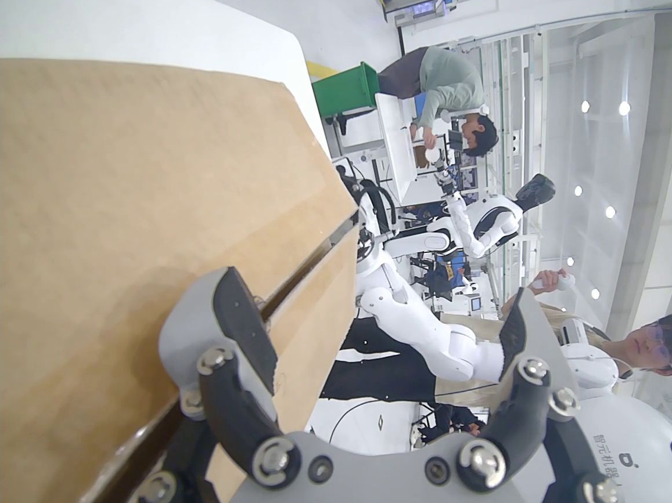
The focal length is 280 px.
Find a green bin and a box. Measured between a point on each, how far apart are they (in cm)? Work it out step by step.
Green bin: at (346, 90), depth ~ 172.7 cm
Box: at (142, 180), depth ~ 10.7 cm
Offset in the image plane ~ 113.8 cm
Depth offset = 172.7 - 10.7 = 162.0 cm
Straight-line distance = sqrt(offset in the image plane**2 + depth offset**2) = sqrt(113.8**2 + 162.0**2) = 198.0 cm
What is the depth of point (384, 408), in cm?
296.1
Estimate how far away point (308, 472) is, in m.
0.054
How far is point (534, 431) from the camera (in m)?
0.064
